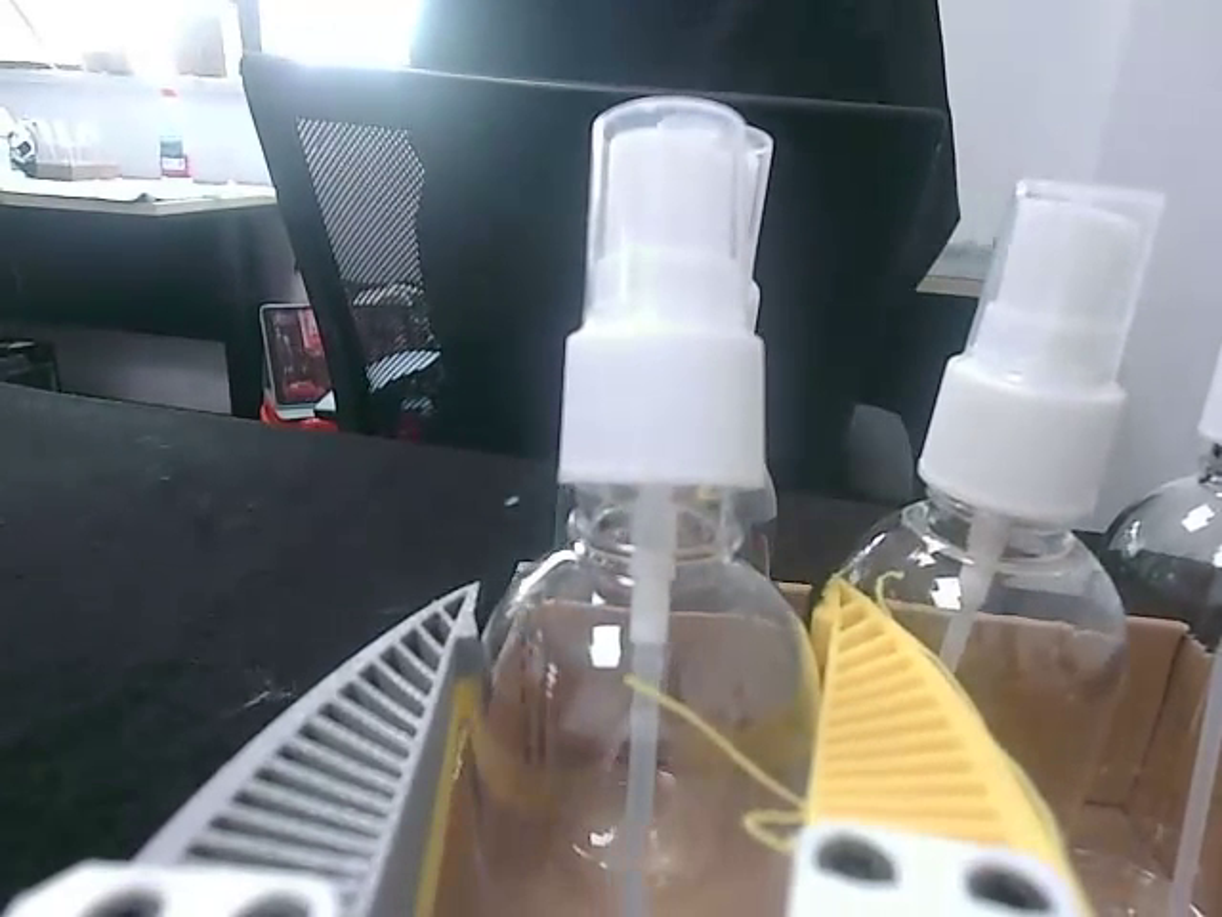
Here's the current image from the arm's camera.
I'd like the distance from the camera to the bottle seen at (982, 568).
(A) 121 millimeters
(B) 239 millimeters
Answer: (A)
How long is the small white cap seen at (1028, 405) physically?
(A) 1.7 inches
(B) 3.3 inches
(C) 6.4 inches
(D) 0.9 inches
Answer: (A)
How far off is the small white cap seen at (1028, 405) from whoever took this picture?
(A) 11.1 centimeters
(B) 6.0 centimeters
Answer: (A)
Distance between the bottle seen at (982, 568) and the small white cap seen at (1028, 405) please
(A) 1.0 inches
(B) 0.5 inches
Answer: (A)
